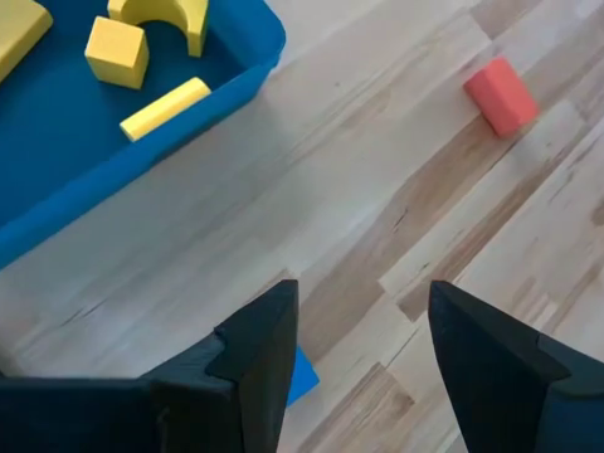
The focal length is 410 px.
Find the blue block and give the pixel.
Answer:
[301,374]

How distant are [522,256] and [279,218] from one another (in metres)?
0.219

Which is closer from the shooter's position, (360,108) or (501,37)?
(360,108)

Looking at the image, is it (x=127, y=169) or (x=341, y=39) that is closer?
(x=127, y=169)

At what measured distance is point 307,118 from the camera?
0.330 meters

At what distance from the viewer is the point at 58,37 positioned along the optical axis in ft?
0.984

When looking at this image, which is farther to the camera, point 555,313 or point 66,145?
point 555,313

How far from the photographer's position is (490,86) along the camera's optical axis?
34.3 cm

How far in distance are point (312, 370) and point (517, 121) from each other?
0.267 m

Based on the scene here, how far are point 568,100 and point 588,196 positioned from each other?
0.101 m

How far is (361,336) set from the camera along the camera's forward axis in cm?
30.7

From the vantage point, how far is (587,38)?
0.411m

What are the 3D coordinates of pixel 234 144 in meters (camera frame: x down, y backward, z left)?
(-0.062, -0.314, 0.050)

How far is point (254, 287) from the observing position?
298 millimetres

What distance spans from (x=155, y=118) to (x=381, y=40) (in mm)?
208

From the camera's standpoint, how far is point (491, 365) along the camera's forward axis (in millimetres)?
71

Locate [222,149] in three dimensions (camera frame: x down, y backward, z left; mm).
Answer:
(-58, -311, 59)

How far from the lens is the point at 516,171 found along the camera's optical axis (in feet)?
1.189
